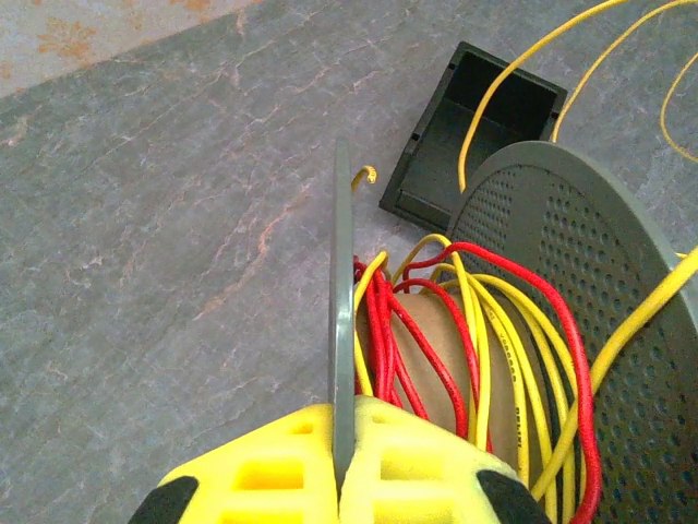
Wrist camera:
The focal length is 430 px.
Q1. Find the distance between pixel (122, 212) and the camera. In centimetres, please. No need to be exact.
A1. 44 centimetres

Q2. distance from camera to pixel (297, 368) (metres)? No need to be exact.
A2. 0.42 metres

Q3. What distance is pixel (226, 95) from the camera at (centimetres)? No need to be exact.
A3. 48 centimetres

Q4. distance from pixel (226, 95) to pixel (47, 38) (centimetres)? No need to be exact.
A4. 18 centimetres

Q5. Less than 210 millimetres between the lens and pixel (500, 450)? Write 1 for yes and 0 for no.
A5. 1

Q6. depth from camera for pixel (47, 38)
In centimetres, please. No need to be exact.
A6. 43 centimetres

